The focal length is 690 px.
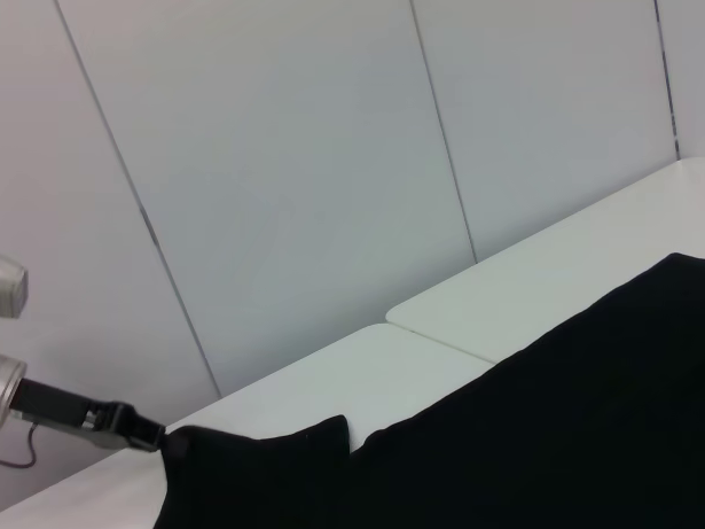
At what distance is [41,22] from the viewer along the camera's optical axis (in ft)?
2.210

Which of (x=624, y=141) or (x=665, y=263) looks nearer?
(x=665, y=263)

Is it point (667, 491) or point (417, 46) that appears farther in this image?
point (417, 46)

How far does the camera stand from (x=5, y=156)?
27.04 inches

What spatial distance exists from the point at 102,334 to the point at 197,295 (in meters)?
0.109

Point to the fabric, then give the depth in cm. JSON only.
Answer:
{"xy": [535, 427], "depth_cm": 53.6}

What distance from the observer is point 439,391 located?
637mm

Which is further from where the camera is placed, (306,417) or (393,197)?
(393,197)

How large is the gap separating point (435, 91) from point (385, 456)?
49.1 cm

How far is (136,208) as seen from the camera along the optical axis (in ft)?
2.462

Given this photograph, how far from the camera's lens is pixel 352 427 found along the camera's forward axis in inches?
24.57

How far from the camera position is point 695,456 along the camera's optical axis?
45.6cm

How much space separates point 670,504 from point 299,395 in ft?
1.265

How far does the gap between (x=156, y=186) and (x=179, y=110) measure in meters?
0.084

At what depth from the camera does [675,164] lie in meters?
1.047

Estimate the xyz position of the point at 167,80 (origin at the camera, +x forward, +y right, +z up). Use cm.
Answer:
(73.5, -19.3, 19.2)

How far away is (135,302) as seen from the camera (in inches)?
30.36

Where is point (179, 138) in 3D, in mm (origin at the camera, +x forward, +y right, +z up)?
(753, -186, 136)
